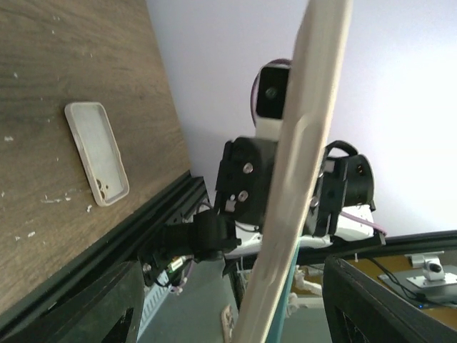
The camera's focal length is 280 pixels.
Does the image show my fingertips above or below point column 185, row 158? below
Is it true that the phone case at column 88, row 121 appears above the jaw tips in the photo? yes
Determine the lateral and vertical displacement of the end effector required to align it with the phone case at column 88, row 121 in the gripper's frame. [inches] 8.3 in to the left, 1.2 in down
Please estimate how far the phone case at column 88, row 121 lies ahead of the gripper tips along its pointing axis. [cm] 33.0 cm
